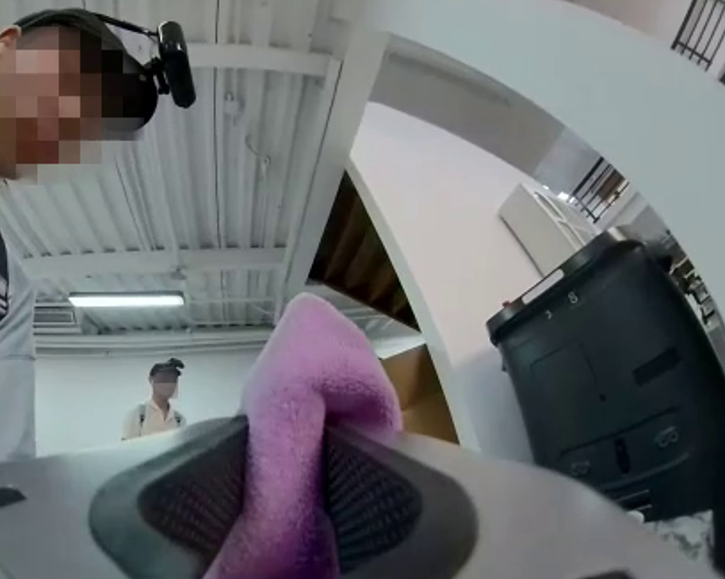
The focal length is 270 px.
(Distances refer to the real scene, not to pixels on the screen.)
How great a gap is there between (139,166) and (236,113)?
775mm

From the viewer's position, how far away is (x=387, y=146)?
75.25 inches

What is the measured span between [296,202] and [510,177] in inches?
83.51

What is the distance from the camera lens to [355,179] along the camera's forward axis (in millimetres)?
1586

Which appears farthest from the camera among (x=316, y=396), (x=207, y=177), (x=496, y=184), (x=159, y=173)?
(x=496, y=184)

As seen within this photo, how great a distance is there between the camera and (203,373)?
3.029m

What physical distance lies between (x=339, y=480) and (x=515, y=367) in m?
0.857

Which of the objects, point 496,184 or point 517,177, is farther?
point 517,177

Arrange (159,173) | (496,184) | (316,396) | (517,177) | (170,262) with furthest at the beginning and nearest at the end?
1. (517,177)
2. (496,184)
3. (170,262)
4. (159,173)
5. (316,396)

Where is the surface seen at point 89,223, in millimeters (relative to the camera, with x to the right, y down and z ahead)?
(-2147, -552, 1413)

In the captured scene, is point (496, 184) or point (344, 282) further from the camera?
point (344, 282)

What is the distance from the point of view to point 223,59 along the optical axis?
0.980m

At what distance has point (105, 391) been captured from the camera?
7.468ft

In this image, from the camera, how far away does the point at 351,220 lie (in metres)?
2.180

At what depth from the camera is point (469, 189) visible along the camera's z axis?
6.378 ft

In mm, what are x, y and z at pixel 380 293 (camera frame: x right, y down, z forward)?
(179, 36, 2741)

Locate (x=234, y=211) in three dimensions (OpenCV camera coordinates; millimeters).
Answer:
(-1010, -646, 1944)

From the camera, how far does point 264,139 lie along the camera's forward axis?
1568 millimetres

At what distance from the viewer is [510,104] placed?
3.233 metres

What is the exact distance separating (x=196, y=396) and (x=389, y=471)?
12.092 feet

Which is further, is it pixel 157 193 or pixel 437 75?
pixel 437 75

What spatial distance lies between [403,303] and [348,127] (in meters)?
1.704

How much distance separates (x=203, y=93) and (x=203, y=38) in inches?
12.67
